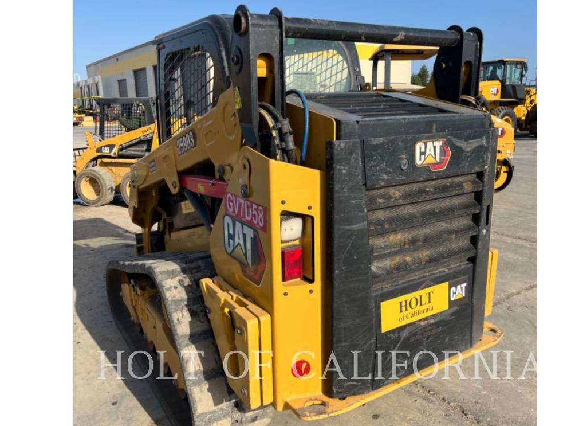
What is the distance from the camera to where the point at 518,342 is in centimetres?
359

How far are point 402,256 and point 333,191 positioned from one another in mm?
524

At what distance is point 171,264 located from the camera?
9.32 ft

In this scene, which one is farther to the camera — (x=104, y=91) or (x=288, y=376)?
(x=104, y=91)

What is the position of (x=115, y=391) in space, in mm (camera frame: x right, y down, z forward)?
(-1098, 1165, 3166)

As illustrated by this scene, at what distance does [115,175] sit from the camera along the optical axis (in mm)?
9472

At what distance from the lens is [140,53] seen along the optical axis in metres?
34.8

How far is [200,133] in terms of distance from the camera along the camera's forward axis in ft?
8.59

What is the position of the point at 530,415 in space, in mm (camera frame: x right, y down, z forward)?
(1482, 1213, 2787)

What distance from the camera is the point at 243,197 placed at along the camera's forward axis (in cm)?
215

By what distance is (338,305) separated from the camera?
6.94ft

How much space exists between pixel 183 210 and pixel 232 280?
5.30 ft

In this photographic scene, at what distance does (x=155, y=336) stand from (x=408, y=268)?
1.84 m

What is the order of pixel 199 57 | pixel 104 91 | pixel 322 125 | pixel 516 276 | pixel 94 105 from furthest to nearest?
pixel 104 91, pixel 94 105, pixel 516 276, pixel 199 57, pixel 322 125

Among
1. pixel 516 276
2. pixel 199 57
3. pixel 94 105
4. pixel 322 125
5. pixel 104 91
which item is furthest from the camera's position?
pixel 104 91

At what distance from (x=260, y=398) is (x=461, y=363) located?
6.08 ft

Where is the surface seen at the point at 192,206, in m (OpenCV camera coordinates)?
(-0.64, -0.05, 3.35)

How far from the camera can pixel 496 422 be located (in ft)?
9.01

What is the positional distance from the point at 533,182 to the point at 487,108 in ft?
28.0

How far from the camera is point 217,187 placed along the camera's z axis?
2590 millimetres

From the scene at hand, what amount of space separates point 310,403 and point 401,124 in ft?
4.38

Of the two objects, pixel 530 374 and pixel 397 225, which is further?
pixel 530 374

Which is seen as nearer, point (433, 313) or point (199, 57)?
point (433, 313)
